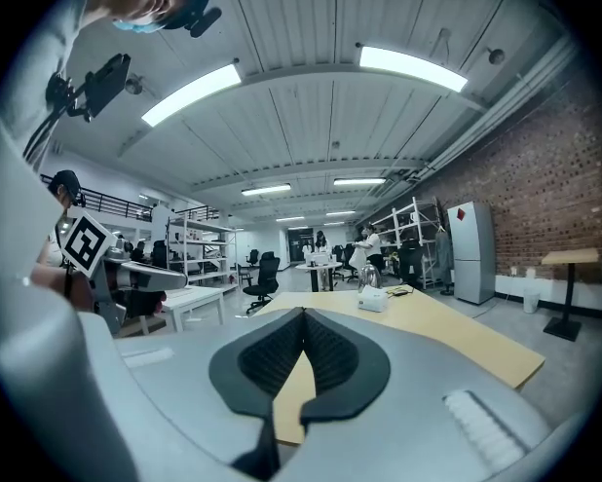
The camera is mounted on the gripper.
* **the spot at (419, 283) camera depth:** 2.661 metres
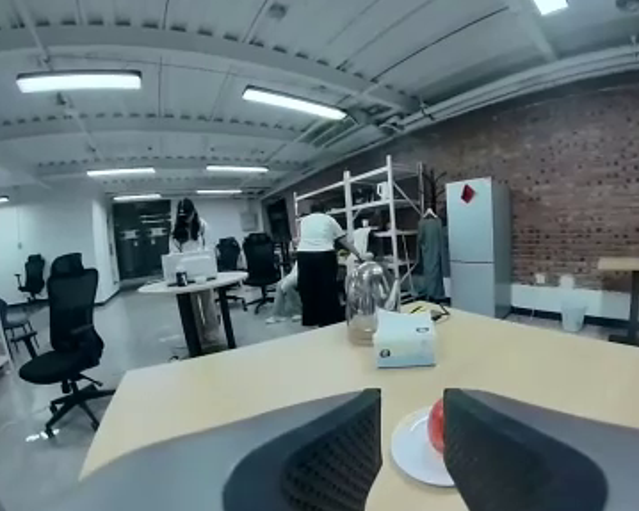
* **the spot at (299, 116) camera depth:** 3.952 metres
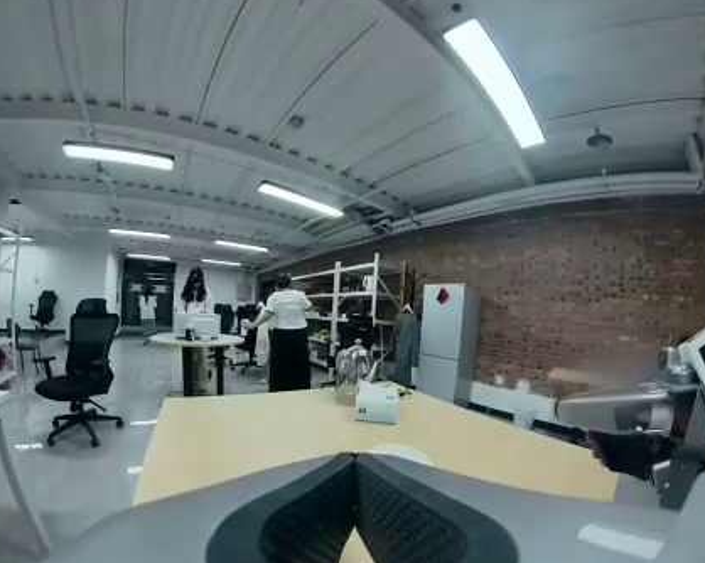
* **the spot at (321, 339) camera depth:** 4.403 metres
